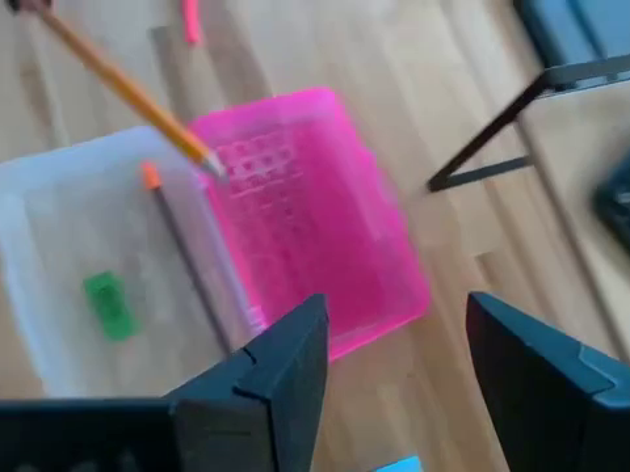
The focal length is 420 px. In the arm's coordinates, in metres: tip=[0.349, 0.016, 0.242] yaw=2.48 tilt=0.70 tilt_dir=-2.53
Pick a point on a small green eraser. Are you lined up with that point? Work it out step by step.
Small green eraser: at (103, 286)
Spot straight below the gripper: (301, 352)
Gap right in the image ≈ -0.148 m
Gap up in the image ≈ 0.044 m
Image right, in the arm's axes = (cos(yaw), sin(yaw)) = (cos(2.48), sin(2.48)) = (-0.789, 0.614)
Image up, in the arm's axes = (-sin(yaw), cos(yaw)) = (-0.614, -0.789)
Move = gap right × image right + gap up × image up = -0.148 × (-0.789, 0.614) + 0.044 × (-0.614, -0.789) = (0.090, -0.126) m
New position = tip + move = (0.349, 0.016) + (0.090, -0.126) = (0.439, -0.110) m
Length of the move = √(0.090² + (-0.126)²) = 0.155 m
Lined up (within 0.02 m)? 0.155 ≥ 0.02, so no
